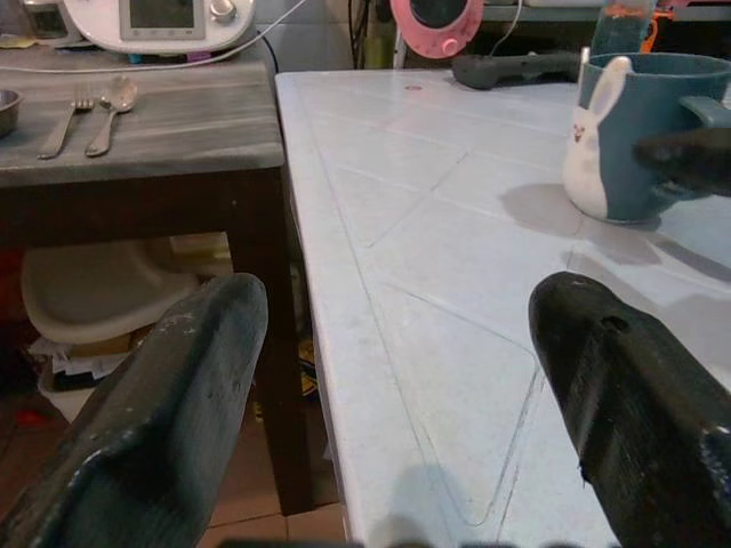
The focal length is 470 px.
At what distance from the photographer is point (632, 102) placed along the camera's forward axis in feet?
0.847

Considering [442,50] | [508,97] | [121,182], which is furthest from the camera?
[442,50]

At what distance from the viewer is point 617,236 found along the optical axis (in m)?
0.297

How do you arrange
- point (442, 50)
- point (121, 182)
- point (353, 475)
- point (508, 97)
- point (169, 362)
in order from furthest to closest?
point (442, 50) → point (508, 97) → point (121, 182) → point (353, 475) → point (169, 362)

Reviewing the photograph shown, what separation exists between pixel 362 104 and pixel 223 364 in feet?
1.709

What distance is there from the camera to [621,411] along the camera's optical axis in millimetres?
68

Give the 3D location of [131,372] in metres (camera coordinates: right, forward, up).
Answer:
(-0.033, 0.064, -0.014)

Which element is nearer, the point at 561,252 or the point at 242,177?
the point at 561,252

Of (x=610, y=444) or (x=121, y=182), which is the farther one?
(x=121, y=182)

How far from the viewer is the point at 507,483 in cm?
15.8

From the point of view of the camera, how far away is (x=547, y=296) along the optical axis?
95mm

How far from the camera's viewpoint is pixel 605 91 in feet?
0.881

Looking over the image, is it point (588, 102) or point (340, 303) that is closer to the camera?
point (340, 303)

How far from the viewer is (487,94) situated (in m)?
0.600

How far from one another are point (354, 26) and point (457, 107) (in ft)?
1.548

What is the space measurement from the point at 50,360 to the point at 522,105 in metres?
0.901

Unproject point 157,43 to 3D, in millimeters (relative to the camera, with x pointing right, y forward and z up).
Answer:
(-314, 673, 342)

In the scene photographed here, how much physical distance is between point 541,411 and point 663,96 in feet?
0.621

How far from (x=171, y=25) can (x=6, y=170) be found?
418 mm

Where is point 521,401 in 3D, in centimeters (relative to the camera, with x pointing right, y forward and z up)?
(6.2, 18.7, -5.1)

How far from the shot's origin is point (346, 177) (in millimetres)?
371

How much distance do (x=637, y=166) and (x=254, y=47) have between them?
703 millimetres

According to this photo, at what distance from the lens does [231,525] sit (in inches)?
33.34
